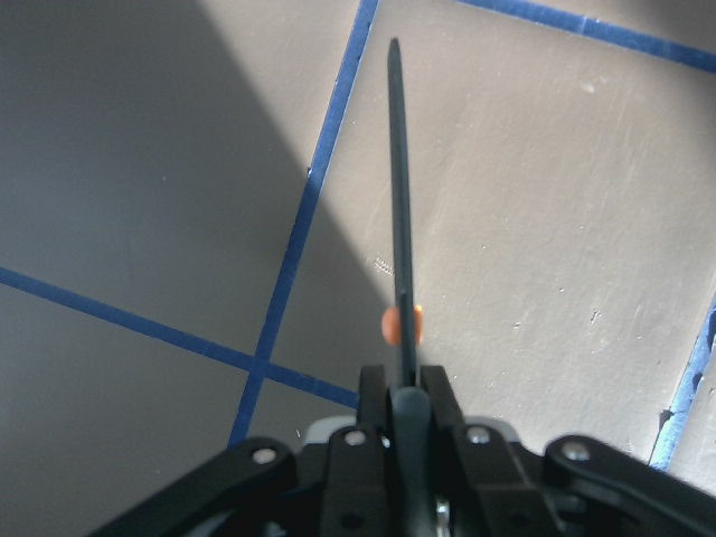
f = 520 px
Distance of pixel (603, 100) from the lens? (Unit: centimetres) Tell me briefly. The z-distance from the camera to pixel (603, 100) is 28.5 centimetres.
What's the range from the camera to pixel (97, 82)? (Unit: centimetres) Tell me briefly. In camera coordinates, pixel (97, 82) has a depth of 31.7 centimetres.
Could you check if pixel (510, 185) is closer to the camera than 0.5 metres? Yes
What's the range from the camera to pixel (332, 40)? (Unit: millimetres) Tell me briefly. The camera is separated from pixel (332, 40) by 300 millimetres.
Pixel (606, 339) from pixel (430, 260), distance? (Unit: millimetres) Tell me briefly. distance from pixel (606, 339) to pixel (430, 260) is roughly 108 millimetres
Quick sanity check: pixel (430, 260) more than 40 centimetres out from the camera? No
